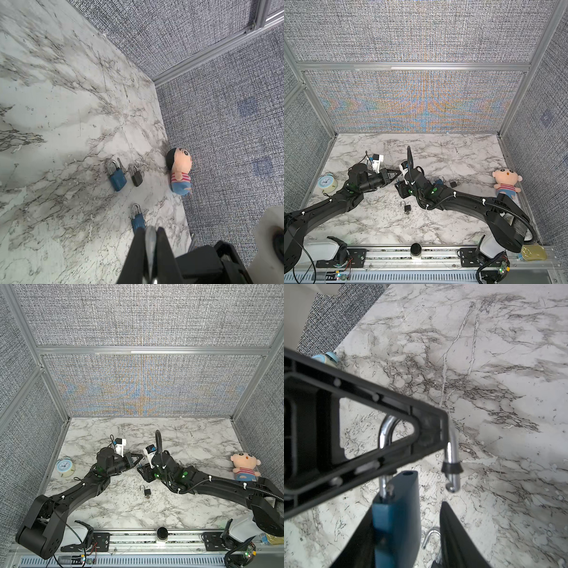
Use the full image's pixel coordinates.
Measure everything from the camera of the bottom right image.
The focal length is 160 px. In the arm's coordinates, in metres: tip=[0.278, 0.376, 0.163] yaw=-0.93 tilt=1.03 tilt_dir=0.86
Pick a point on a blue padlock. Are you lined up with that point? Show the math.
Blue padlock: at (396, 517)
Where the gripper would land if it went straight down: (410, 510)
Gap right in the image ≈ 0.000 m
Gap up in the image ≈ -0.004 m
Image right, in the arm's axes = (cos(yaw), sin(yaw)) = (cos(-0.93), sin(-0.93)) = (0.598, -0.802)
Image up, in the arm's axes = (-sin(yaw), cos(yaw)) = (0.802, 0.598)
Move = gap right × image right + gap up × image up = 0.000 × (0.598, -0.802) + (-0.004) × (0.802, 0.598) = (-0.003, -0.002) m
Goal = tip + move = (0.278, 0.376) + (-0.003, -0.002) = (0.275, 0.374) m
Length of the move = √((-0.003)² + (-0.002)²) = 0.004 m
Lined up (within 0.02 m)? 0.004 < 0.02, so yes
